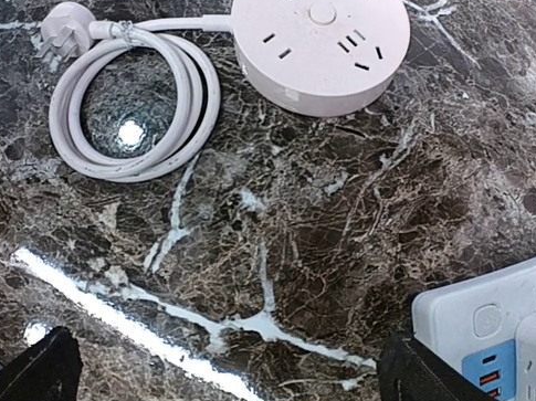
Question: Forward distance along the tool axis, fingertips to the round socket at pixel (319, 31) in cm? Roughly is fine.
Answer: 14 cm

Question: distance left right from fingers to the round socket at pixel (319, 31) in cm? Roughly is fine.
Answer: right by 5 cm

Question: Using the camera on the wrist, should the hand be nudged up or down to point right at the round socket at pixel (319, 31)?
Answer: up

